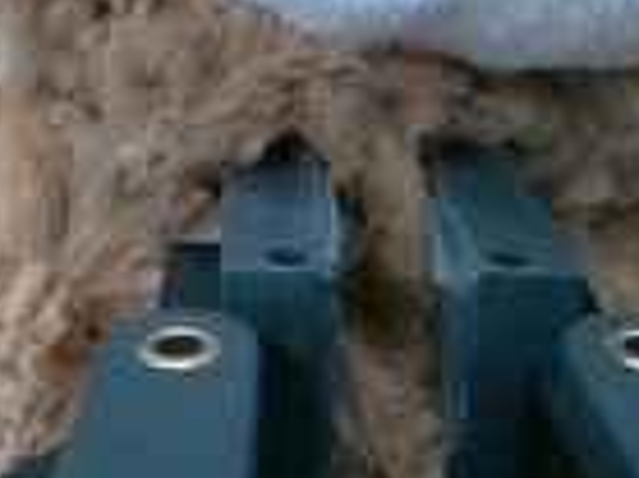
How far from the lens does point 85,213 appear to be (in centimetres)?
10.2

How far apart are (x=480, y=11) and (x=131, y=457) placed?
0.167 feet

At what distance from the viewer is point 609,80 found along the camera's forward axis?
0.335 ft

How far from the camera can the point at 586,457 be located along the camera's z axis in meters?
0.072

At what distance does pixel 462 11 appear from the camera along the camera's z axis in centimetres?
9.0

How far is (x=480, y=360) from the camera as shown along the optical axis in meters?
0.083

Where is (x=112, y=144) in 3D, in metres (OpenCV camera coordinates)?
(-0.021, -0.009, 0.099)

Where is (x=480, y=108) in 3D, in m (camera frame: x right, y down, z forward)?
(0.016, -0.013, 0.099)

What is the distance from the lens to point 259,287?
80 mm

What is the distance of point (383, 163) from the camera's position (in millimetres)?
94

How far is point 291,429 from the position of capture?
0.083 meters

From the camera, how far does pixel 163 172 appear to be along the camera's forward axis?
97 mm

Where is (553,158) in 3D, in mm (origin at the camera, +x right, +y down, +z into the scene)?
(24, -8, 105)
